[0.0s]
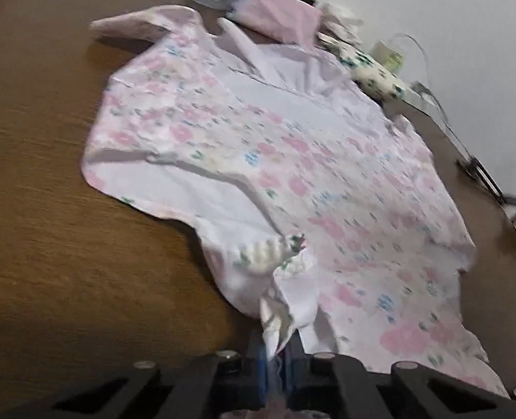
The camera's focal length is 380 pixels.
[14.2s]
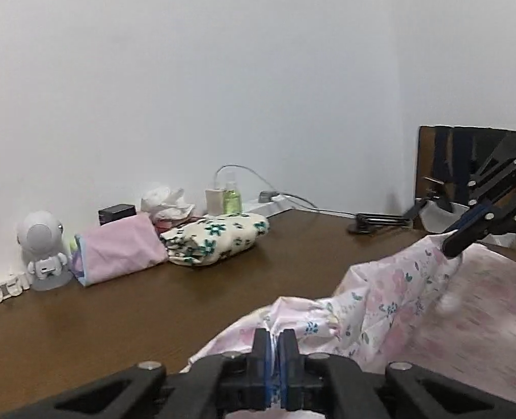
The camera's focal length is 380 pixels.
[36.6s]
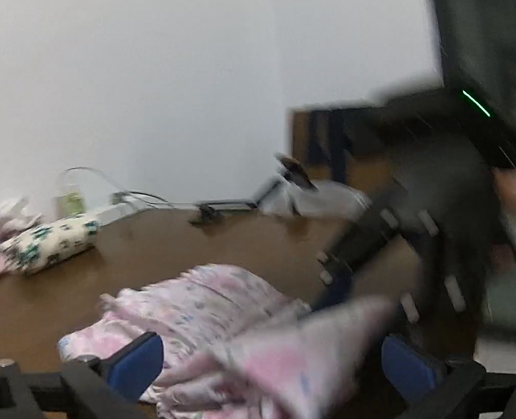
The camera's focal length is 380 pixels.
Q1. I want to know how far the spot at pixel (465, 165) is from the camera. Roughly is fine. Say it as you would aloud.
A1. twenty-two centimetres

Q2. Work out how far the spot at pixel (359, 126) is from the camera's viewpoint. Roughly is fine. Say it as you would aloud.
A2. ninety-four centimetres

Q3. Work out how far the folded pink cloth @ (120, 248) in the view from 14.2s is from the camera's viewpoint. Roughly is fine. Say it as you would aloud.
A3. sixty centimetres

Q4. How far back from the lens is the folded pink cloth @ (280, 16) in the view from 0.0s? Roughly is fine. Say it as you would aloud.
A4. sixty centimetres

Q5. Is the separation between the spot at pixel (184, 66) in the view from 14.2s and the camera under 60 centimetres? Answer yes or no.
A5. no

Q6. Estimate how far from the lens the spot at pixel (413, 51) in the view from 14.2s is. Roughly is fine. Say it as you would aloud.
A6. one hundred twenty-four centimetres

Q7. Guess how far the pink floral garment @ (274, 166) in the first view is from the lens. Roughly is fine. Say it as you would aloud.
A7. twenty-nine centimetres

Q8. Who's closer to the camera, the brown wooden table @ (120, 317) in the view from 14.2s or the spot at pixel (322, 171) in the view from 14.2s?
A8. the brown wooden table @ (120, 317) in the view from 14.2s

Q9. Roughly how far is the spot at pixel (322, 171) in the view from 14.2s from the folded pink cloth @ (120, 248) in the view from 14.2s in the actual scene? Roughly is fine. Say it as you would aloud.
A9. sixty-six centimetres

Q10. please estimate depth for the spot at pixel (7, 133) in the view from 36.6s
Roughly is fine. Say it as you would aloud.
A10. sixty-five centimetres

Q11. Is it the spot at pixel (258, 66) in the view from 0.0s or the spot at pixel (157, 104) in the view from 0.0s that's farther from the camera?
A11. the spot at pixel (258, 66) in the view from 0.0s

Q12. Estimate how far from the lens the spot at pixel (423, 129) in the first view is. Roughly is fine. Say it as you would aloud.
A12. sixty-six centimetres

